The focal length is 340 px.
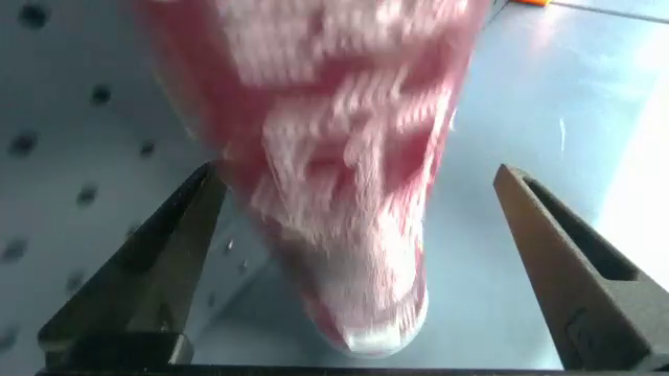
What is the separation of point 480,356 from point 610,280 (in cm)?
10.7

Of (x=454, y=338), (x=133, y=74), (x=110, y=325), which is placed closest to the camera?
(x=110, y=325)

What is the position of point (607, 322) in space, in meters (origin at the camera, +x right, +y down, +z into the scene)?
(0.058, 0.027, 0.072)

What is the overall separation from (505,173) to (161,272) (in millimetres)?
109

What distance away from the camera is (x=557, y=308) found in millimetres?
89

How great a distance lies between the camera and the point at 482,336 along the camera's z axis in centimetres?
17.3

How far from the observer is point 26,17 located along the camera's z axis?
84 mm

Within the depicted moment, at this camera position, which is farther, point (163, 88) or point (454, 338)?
point (454, 338)

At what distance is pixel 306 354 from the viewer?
0.18m

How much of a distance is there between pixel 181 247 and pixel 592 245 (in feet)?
0.34

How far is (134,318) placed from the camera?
6.7 cm

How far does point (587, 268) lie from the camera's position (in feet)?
0.26

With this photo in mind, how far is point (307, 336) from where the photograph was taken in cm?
18.8

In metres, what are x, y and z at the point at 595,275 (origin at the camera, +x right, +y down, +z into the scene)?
(0.059, 0.019, 0.077)

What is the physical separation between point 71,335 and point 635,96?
1.306 feet

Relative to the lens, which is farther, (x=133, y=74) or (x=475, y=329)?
(x=475, y=329)

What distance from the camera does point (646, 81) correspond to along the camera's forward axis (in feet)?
0.99

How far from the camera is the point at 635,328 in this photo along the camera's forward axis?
6.6 centimetres

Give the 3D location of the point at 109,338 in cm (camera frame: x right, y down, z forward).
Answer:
(-4.1, 2.7, 6.3)

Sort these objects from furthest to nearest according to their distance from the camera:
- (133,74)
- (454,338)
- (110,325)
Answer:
1. (454,338)
2. (133,74)
3. (110,325)

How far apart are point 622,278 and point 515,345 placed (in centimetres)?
11.0

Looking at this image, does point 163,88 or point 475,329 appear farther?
point 475,329
